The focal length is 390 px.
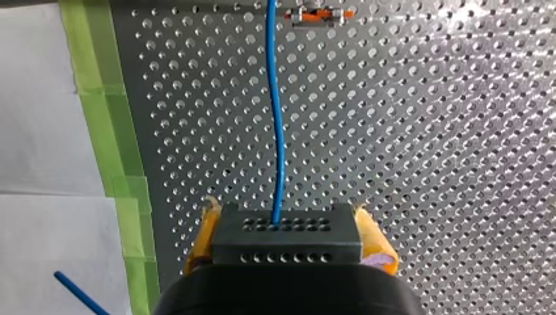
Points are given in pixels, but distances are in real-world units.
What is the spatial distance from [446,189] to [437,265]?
0.331ft

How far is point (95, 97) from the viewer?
41.7 centimetres

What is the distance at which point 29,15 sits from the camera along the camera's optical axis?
389 mm

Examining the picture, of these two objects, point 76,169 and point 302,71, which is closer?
point 302,71

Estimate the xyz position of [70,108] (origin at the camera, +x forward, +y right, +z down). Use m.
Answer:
(0.422, -0.223, -0.064)

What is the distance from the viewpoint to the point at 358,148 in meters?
0.43

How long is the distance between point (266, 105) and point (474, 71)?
21.0cm

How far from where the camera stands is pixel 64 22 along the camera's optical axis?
391 millimetres

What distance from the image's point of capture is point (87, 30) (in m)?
0.39

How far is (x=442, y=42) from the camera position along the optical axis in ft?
1.26

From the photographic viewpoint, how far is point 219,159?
1.435 feet

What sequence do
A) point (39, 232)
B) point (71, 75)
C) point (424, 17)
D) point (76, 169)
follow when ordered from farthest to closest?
point (39, 232) > point (76, 169) > point (71, 75) > point (424, 17)

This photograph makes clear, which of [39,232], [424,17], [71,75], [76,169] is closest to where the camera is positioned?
[424,17]

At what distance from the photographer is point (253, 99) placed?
1.350 feet

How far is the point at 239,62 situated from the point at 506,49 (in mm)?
262

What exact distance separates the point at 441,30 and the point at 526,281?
0.32 metres

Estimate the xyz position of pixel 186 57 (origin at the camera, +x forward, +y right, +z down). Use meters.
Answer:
(0.398, -0.094, -0.112)

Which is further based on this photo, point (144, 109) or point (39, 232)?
point (39, 232)

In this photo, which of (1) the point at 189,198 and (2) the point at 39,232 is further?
(2) the point at 39,232

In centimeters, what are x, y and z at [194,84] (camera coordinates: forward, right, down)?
(40.8, -8.8, -8.7)

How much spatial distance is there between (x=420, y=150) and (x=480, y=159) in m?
0.07

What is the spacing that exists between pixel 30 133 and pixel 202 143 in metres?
0.19

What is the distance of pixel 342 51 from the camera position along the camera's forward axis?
1.283 feet
